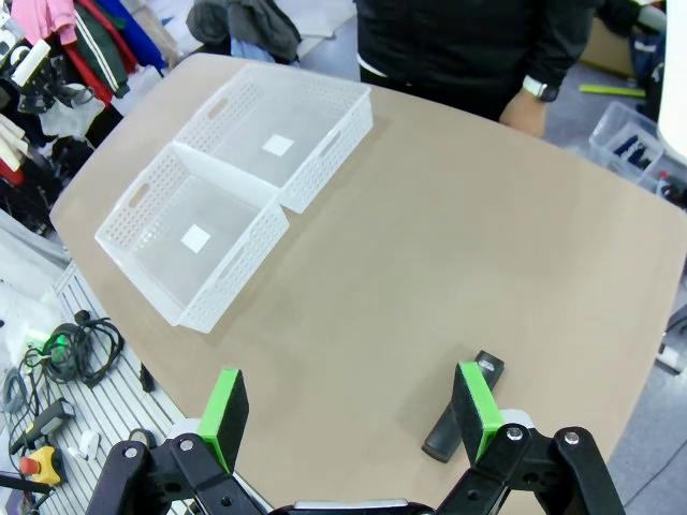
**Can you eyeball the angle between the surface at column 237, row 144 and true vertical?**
90°.

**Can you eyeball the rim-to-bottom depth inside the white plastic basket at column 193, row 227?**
0.072 m.

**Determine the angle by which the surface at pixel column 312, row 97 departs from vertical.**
10°.

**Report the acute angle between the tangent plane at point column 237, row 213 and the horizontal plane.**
0°.

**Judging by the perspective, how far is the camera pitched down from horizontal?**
58°.

